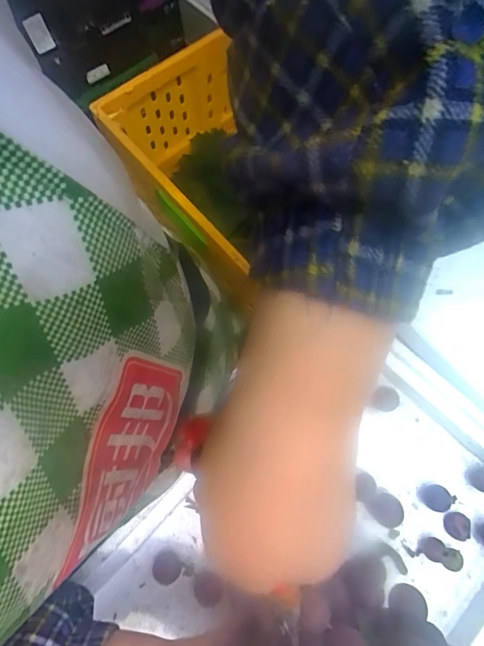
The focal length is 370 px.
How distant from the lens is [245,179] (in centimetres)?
9.4

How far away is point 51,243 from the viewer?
0.134 m

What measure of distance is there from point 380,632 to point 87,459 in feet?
0.747

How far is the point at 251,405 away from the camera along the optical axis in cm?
11.6

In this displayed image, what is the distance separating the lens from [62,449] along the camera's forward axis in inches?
6.68

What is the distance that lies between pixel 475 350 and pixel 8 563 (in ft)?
1.433

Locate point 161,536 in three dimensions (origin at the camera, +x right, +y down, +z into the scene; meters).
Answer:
(-0.077, 0.204, 0.350)

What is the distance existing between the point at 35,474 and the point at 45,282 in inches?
3.25

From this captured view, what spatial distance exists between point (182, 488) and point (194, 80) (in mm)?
575

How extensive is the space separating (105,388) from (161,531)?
0.237m

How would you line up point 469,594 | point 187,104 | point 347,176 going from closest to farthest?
1. point 347,176
2. point 469,594
3. point 187,104

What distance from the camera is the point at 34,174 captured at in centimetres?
12.3

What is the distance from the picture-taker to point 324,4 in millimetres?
79

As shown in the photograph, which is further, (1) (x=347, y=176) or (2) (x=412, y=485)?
(2) (x=412, y=485)

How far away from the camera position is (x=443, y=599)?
0.334 meters

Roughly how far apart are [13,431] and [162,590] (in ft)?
0.919

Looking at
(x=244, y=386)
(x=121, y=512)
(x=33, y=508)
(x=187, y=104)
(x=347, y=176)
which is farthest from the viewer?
(x=187, y=104)

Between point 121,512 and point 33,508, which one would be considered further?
point 121,512

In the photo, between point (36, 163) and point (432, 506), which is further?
point (432, 506)

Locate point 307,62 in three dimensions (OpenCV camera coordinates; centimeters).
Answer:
(1.6, -6.2, 8.7)

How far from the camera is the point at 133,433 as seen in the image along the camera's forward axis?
218 mm

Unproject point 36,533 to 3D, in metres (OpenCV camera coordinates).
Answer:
(-0.089, 0.091, 0.159)

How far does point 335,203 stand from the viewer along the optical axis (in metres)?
0.088
